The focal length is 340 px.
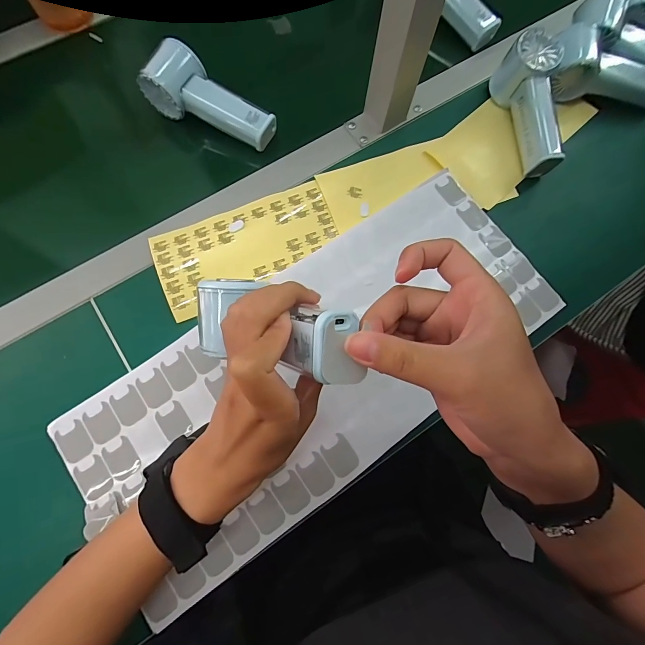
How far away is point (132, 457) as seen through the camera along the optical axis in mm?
303

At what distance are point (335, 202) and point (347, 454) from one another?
26.6 centimetres

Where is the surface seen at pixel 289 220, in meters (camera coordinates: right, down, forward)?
(-0.037, -0.113, 0.374)

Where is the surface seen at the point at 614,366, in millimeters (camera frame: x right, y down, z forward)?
(569, 85, 658)

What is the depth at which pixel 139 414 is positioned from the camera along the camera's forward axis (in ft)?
1.017

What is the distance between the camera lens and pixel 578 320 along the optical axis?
0.641 m

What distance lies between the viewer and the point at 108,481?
29.7 cm

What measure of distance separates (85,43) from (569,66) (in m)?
0.636

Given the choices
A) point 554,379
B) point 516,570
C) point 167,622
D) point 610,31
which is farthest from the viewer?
point 554,379

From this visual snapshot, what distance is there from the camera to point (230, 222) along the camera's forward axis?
1.215 ft

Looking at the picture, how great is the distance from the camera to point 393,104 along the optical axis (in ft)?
1.226

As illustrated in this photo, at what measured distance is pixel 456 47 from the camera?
1.490ft

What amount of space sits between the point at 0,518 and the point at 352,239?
456 millimetres

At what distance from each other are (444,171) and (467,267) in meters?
0.250

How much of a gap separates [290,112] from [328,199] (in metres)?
0.384

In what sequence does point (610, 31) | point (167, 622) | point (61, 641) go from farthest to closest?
point (610, 31) → point (167, 622) → point (61, 641)

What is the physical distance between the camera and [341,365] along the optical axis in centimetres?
17.7

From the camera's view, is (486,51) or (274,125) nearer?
(274,125)

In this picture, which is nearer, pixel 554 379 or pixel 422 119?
pixel 422 119

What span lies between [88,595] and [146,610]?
0.083 m

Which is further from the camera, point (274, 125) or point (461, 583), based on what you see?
point (274, 125)

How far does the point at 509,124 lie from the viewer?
40.9cm

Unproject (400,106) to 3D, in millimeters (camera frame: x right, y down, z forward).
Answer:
(89, -247, 387)
